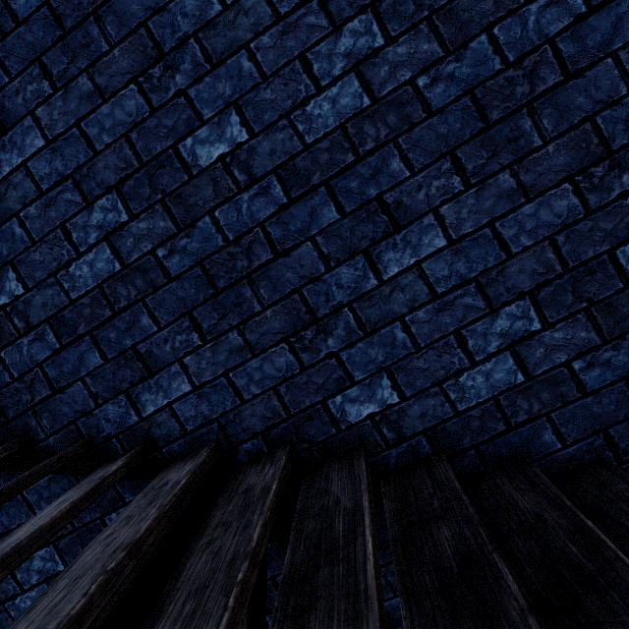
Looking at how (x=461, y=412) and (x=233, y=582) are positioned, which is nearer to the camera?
(x=233, y=582)

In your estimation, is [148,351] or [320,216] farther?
[148,351]

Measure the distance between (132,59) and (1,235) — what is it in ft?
3.86

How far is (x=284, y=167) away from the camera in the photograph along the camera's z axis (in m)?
1.53

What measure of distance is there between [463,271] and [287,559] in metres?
1.40

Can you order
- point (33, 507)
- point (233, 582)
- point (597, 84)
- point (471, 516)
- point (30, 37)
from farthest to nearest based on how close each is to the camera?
point (33, 507)
point (30, 37)
point (597, 84)
point (471, 516)
point (233, 582)

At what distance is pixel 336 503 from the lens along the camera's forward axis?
4.18 ft

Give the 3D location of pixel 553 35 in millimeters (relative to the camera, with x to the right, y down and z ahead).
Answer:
(1035, -1205, 1360)

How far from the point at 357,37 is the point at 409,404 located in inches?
68.9

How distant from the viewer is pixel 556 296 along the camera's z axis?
1.46 m

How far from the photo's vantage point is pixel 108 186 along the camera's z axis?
1637 millimetres

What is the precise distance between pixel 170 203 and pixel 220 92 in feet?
1.94

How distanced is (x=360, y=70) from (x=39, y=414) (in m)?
2.50

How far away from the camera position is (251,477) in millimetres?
1488

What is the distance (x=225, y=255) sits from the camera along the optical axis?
161 centimetres

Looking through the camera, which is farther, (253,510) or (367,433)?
(367,433)

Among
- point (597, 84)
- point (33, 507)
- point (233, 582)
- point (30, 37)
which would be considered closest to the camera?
point (233, 582)

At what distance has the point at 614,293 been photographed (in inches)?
56.5

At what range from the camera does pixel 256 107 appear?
1521 mm

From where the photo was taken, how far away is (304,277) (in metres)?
1.58

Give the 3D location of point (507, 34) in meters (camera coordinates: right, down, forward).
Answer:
(0.85, -1.23, 1.38)

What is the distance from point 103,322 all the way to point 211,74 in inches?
54.7

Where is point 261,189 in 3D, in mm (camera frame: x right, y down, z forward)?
(-260, -620, 1556)
